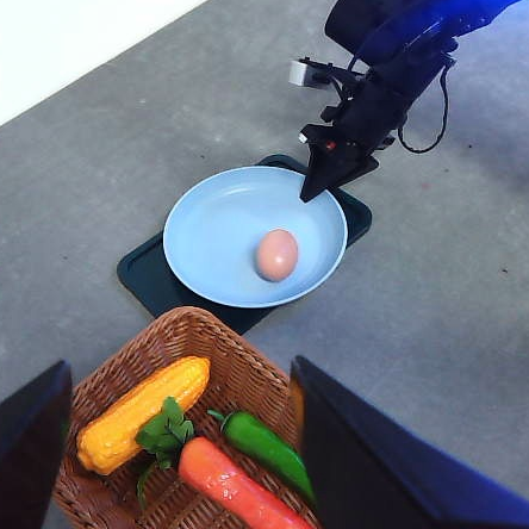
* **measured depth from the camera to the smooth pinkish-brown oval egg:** 23 inches
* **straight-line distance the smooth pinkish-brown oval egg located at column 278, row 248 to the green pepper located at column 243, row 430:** 8 inches
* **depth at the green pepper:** 18 inches
